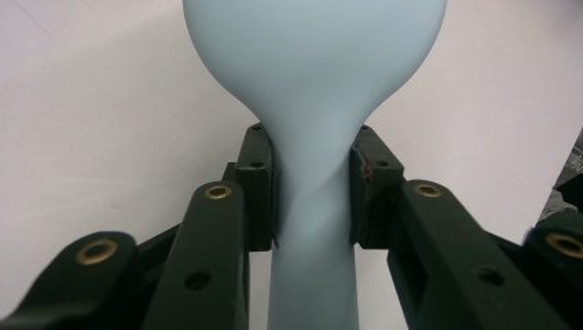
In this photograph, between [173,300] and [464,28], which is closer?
[173,300]

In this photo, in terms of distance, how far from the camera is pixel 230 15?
2.82 inches

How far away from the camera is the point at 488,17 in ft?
0.820

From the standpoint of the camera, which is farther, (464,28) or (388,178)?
(464,28)

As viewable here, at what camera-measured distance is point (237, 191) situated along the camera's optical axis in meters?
0.075

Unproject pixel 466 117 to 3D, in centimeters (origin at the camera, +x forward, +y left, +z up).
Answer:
(20.0, -11.8, 3.2)

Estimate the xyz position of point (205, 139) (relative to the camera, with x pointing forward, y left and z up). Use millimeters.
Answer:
(160, 46, 14)

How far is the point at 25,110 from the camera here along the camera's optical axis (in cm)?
14.9

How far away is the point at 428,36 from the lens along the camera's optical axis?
0.248 ft

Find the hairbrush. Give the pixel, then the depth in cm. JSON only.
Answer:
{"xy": [312, 179], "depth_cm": 8.9}

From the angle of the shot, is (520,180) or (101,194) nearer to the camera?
(101,194)

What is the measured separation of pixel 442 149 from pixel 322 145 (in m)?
0.131

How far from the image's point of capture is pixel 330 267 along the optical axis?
0.282ft

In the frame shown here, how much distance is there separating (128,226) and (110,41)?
112 millimetres

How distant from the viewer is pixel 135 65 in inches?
6.74

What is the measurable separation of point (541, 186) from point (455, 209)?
16.8cm

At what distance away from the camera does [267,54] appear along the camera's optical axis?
7.3cm

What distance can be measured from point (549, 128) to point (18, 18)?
0.346 metres
